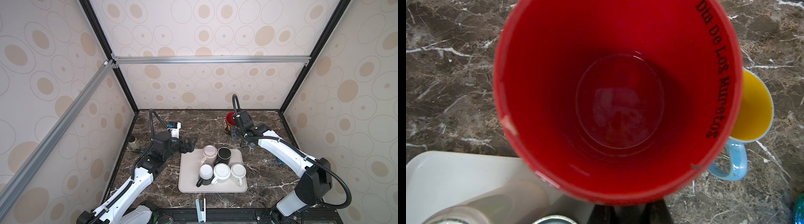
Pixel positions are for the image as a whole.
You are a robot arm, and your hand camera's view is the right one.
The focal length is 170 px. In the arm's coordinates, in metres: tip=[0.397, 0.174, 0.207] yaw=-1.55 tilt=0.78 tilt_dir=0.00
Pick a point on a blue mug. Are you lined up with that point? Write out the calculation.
Blue mug: at (753, 109)
Where the gripper would land if lowered straight down: (624, 161)
Error right in the picture ≈ 0.166 m
Error up in the picture ≈ 0.065 m
Picture right, in the arm's axes = (cos(yaw), sin(yaw)) = (cos(-1.55), sin(-1.55)) = (0.021, -1.000)
Picture up, in the arm's axes = (-sin(yaw), cos(yaw)) = (1.000, 0.021)
Move = error right * picture right + error up * picture up = 0.166 * (0.021, -1.000) + 0.065 * (1.000, 0.021) = (0.068, -0.165) m
New position = tip + move = (0.397, 0.174) + (0.068, -0.165) = (0.465, 0.009) m
Length of the move = sqrt(0.068^2 + (-0.165)^2) = 0.178 m
Lined up (within 0.02 m)? 0.178 >= 0.02, so no
